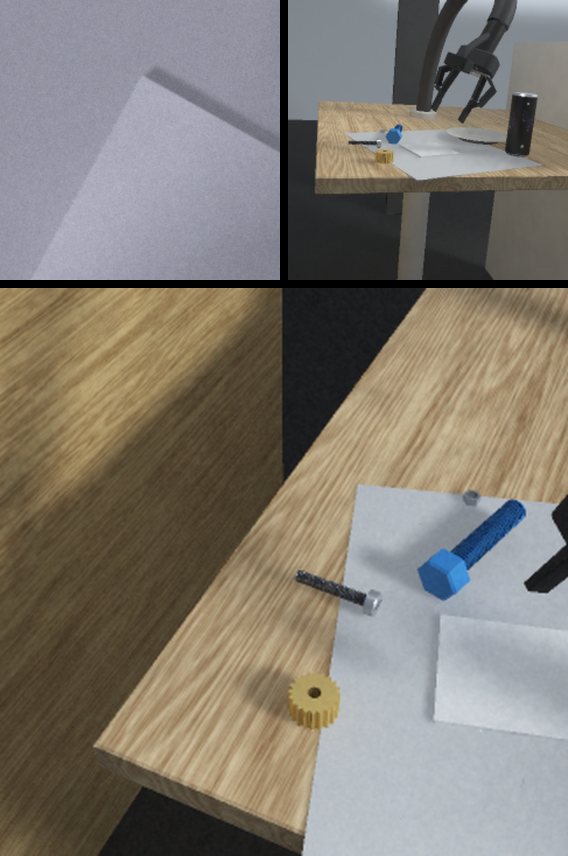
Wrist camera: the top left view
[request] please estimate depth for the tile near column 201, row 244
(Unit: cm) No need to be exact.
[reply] 17
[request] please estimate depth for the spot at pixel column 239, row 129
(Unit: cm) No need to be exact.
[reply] 18
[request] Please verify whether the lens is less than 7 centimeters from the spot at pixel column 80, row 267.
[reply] No.
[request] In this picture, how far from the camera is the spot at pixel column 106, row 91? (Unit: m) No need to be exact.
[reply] 0.18
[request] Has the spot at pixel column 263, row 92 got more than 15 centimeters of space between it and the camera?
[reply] Yes.
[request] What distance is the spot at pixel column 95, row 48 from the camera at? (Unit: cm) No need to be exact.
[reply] 18
